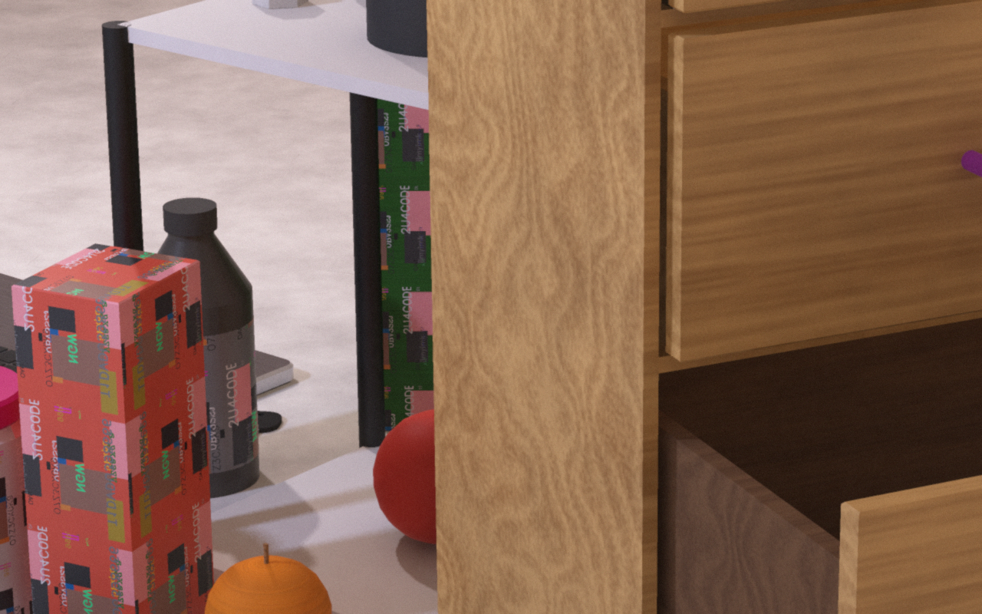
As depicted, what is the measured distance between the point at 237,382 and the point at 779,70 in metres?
0.662

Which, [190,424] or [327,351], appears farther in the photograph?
[327,351]

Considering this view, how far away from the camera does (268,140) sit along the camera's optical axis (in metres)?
2.443

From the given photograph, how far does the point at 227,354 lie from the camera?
1.754 meters

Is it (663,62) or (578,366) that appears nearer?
(578,366)

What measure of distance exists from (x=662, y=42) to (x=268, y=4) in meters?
0.315

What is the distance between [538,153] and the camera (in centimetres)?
125.3

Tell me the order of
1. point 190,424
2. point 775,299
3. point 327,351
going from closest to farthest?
point 775,299
point 190,424
point 327,351

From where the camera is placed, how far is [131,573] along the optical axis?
1.547 metres

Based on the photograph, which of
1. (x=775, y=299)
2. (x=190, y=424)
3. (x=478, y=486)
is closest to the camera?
(x=775, y=299)

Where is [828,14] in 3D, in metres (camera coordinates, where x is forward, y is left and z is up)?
(1.174, -0.126, 0.109)

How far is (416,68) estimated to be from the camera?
151.7 cm

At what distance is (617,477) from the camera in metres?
1.229

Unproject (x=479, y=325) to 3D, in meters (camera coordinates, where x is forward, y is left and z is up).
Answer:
(1.337, 0.005, -0.008)

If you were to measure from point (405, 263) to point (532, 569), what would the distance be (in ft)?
1.746

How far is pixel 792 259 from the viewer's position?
1.191 meters

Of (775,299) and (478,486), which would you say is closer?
(775,299)

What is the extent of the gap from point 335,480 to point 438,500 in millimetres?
372

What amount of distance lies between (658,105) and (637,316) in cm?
8.3

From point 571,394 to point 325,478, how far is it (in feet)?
1.776

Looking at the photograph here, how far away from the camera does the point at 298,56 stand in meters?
1.541

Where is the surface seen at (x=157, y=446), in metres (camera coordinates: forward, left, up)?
(1.549, 0.164, -0.068)

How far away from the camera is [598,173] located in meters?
1.204
